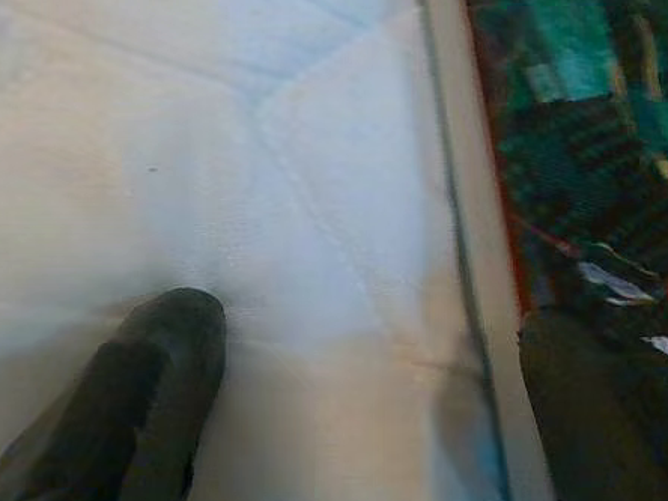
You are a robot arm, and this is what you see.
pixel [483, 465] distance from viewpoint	11 centimetres
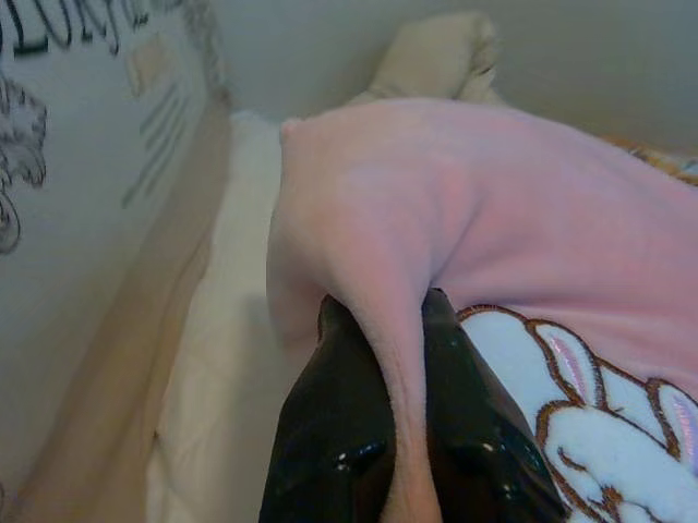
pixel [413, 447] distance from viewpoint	6 centimetres
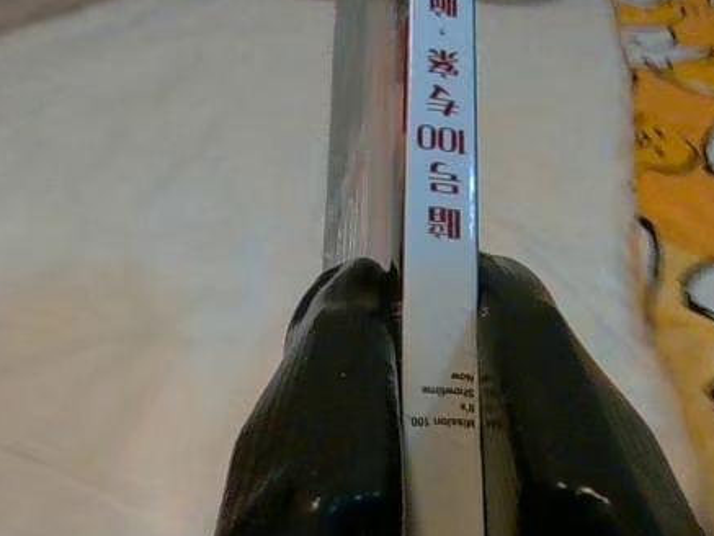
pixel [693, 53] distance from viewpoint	72 centimetres
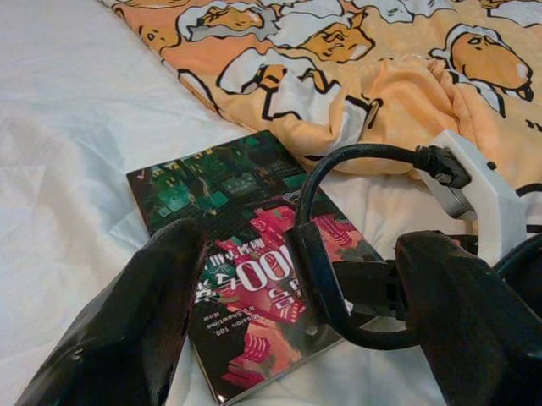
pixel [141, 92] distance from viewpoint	43 centimetres
